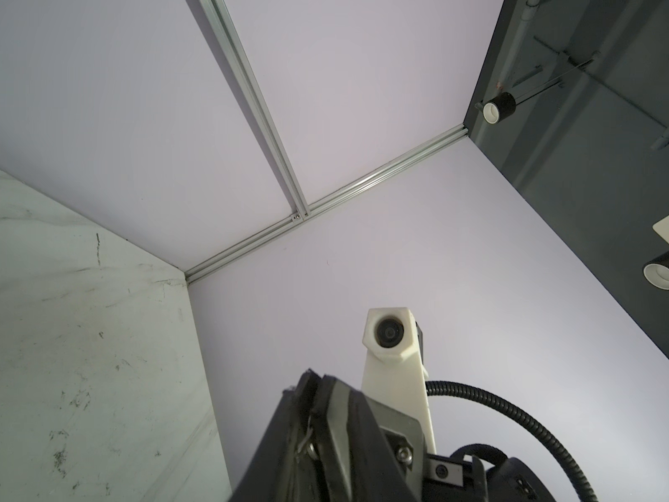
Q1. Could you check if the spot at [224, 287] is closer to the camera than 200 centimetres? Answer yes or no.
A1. yes

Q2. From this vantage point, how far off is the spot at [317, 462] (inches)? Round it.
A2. 4 inches

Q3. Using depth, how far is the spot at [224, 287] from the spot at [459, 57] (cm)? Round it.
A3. 83 centimetres

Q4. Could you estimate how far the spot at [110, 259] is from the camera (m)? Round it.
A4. 0.54 metres

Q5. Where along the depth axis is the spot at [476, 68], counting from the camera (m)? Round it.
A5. 0.72 metres

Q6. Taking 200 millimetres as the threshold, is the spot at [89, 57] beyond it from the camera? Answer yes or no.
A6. yes

